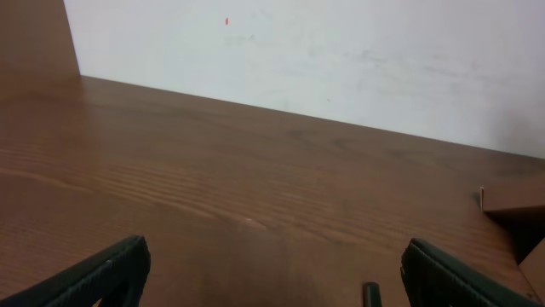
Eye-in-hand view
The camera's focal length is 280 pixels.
**Question:** Estimate how far from the lens the point at (67, 216) is. Use cm.
**Answer:** Estimated at 31.0 centimeters.

**Question:** Does the point at (475, 286) lie farther from the camera than the point at (63, 228)?
**Answer:** No

**Question:** Tell me the distance from the camera to the point at (300, 150). Use cm.
**Answer:** 50.0 centimeters from the camera.

**Question:** What's the distance to the point at (257, 138) from the camera position? Use cm.
**Answer:** I'd estimate 52.0 centimeters.

